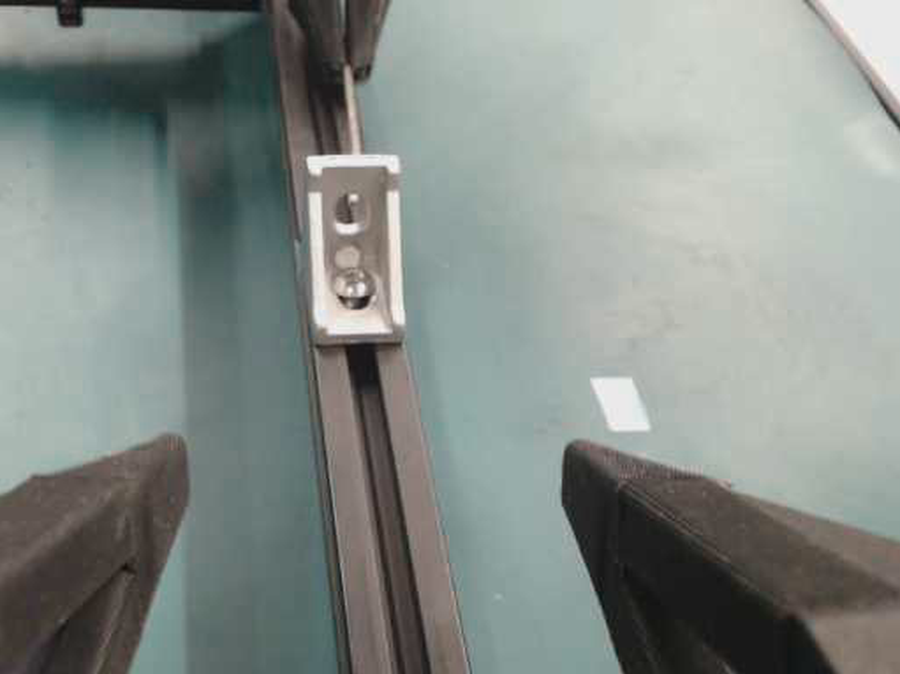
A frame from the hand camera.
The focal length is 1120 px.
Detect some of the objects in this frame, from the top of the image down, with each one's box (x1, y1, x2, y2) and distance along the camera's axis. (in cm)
- silver metal bracket: [306, 155, 405, 345]; 23.0 cm
- metal screw: [333, 267, 375, 310]; 23.4 cm
- white paper piece: [590, 377, 652, 433]; 27.4 cm

